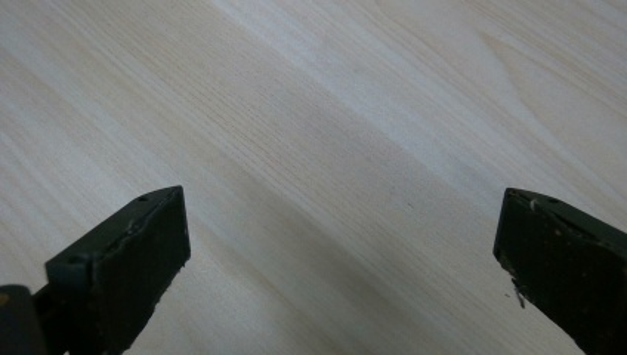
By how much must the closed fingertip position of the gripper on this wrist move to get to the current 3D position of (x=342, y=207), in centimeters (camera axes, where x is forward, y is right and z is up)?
(2.8, 0.4, -0.5)

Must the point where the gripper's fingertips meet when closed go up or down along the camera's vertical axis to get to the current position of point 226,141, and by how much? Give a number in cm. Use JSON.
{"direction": "up", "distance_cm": 2.5}

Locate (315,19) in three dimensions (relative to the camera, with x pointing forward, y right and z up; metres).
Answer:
(0.156, 0.002, 0.077)

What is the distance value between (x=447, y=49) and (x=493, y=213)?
7.9cm

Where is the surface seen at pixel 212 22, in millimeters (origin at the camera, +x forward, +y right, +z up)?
(156, -49, 76)

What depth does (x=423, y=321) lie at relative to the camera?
0.434 ft

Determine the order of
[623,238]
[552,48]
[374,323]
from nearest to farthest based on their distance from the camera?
[623,238] → [374,323] → [552,48]

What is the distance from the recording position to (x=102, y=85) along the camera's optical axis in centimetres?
15.1

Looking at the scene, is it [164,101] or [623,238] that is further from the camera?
[164,101]

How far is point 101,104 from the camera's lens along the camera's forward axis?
0.489ft

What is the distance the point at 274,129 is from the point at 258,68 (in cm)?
3.1

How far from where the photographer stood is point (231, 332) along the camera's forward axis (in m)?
0.132

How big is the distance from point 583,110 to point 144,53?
208 mm

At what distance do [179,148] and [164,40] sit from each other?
0.180 ft

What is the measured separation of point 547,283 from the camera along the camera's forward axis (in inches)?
2.86

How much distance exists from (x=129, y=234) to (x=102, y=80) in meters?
0.117

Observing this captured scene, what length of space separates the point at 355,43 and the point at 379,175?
6.5cm

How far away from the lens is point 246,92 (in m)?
0.150

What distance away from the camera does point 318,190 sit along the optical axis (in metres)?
0.142

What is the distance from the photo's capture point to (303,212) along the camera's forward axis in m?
0.140

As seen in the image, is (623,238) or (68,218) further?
(68,218)

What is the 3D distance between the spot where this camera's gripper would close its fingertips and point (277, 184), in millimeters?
39

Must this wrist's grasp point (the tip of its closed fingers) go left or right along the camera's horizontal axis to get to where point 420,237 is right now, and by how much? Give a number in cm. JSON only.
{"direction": "right", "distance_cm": 3.8}

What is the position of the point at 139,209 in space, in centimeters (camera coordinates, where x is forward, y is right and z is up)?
(7.7, -4.2, -0.7)

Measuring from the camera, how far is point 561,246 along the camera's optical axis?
6.8 cm

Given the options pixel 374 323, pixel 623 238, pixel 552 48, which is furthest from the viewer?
pixel 552 48

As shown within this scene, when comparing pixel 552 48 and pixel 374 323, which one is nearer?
pixel 374 323
